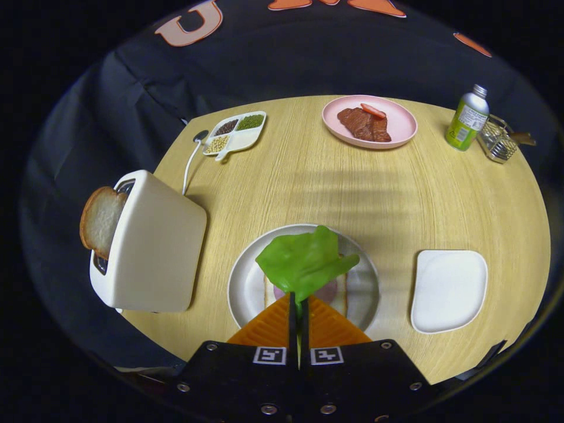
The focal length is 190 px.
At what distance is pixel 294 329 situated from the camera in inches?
3.46

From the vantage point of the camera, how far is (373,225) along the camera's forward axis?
0.876 ft

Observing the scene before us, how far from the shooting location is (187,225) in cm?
28.7

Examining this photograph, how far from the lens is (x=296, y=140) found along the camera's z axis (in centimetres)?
39.7

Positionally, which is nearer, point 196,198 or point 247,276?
point 247,276

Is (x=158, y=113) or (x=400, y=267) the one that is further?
(x=158, y=113)

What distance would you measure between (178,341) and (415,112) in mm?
843

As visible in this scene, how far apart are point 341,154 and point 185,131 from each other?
576 mm

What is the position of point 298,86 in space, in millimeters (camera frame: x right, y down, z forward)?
(45, -514, 550)

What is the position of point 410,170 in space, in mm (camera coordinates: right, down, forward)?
(236, -92, 292)

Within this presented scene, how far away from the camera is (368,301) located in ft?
0.687

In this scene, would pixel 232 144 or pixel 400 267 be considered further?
pixel 232 144

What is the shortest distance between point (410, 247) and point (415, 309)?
108 mm

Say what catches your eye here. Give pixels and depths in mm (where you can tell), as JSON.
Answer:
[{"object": "toaster", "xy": [154, 246], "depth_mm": 218}, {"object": "bread", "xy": [340, 292], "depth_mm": 220}, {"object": "leafy greens", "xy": [304, 262]}, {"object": "round plate", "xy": [245, 281], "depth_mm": 266}, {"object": "table", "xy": [301, 182], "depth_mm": 340}]

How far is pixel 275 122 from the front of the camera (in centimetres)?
45.4

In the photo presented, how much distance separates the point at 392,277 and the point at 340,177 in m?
0.207

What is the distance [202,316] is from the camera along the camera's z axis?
26.8 centimetres

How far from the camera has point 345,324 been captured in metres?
0.089
